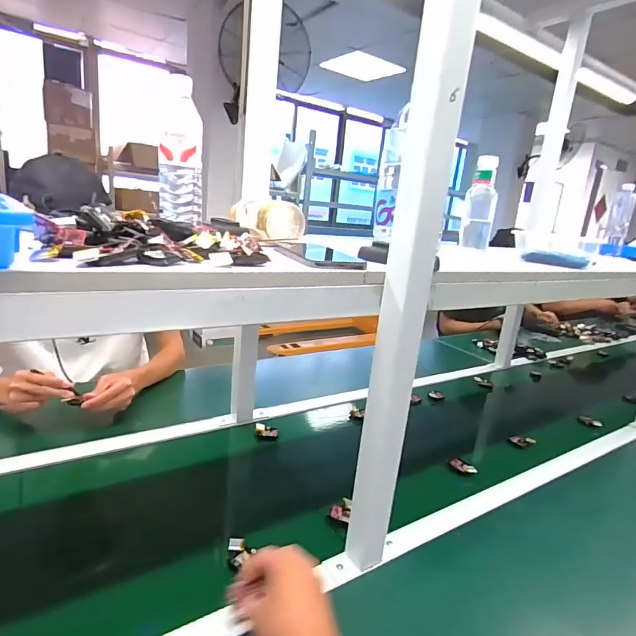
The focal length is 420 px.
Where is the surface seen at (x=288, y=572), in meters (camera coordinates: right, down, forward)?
(-0.029, 0.255, 0.425)

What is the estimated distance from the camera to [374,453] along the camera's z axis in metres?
0.557

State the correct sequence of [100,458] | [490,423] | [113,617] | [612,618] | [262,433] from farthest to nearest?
[490,423] > [100,458] > [262,433] > [612,618] > [113,617]

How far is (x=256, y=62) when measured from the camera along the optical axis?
29.99 inches

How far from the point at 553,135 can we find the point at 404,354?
43.64 inches

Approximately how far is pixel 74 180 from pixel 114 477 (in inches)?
30.61

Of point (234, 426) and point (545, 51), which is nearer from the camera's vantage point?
point (234, 426)

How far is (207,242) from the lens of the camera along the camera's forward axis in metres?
0.461

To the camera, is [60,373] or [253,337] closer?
[253,337]

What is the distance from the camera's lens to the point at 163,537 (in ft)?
3.785

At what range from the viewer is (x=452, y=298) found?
6.629ft

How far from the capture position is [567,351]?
173.0 cm

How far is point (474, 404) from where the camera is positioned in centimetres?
140.6

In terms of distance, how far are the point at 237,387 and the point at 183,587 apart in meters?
0.412

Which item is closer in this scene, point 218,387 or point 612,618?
point 612,618

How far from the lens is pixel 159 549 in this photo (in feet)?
3.733

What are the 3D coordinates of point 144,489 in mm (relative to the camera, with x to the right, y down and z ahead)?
(-483, 479, 1179)

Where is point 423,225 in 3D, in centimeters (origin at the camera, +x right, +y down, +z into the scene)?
(11.6, -10.2, 46.9)

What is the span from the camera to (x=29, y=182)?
2.642 ft

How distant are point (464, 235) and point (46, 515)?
3.931ft

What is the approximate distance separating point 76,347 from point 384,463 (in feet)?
2.785

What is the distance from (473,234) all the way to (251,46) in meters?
0.554

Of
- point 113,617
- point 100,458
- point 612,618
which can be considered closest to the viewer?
point 113,617
